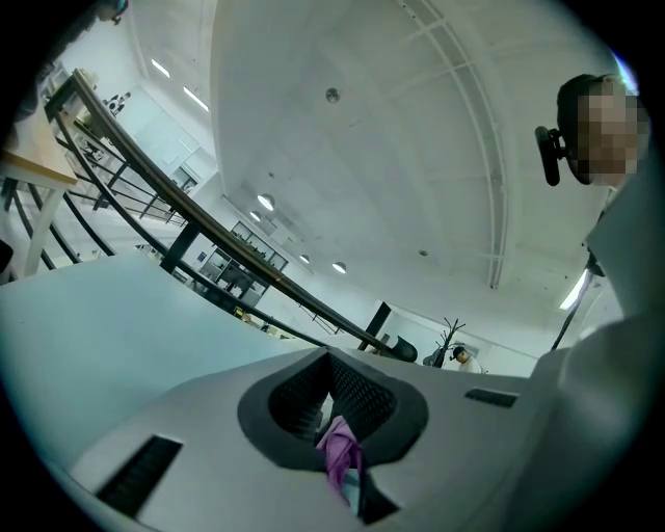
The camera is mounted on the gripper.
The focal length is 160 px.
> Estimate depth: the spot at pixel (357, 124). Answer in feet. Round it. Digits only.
6
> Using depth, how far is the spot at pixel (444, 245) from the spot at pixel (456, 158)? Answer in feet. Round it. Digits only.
6
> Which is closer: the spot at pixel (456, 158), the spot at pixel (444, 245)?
spot at pixel (456, 158)
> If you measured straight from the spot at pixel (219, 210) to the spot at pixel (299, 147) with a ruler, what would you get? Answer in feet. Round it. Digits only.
12
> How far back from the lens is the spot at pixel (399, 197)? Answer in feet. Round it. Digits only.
9
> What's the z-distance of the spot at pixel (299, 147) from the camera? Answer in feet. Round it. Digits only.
9
